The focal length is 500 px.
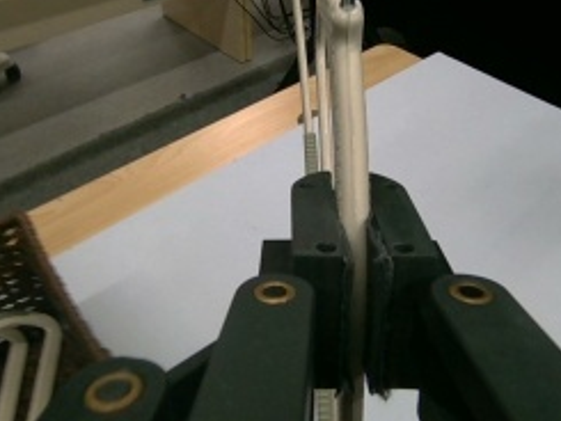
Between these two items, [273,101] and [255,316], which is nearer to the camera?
[255,316]

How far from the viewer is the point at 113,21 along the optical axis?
2.10 metres

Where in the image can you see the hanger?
(346,83)

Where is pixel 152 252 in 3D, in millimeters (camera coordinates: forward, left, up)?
(476, 121, -40)

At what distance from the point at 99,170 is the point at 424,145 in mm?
1151

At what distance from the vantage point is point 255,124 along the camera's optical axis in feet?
2.11

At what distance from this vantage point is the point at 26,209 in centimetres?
139.8

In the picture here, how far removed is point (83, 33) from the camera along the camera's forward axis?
2036 mm

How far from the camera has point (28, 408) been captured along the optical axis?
0.37 m

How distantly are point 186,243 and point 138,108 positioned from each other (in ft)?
4.24

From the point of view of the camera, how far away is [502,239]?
0.49 metres

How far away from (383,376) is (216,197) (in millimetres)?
458

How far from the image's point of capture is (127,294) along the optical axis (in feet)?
1.46

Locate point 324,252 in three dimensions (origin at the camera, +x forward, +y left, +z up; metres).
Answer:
(0.078, -0.007, -0.007)

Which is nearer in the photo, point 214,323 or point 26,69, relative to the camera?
point 214,323

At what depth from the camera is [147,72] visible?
1824 mm

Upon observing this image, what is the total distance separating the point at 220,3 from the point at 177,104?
434 mm

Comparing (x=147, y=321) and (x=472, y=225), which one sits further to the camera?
(x=472, y=225)
